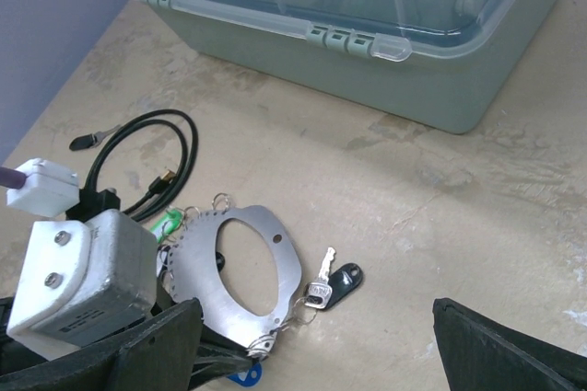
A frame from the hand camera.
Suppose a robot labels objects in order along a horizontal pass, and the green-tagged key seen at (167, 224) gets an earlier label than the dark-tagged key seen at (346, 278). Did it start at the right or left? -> Left
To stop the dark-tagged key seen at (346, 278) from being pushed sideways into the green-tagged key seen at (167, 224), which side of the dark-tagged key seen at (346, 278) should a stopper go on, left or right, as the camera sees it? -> Left
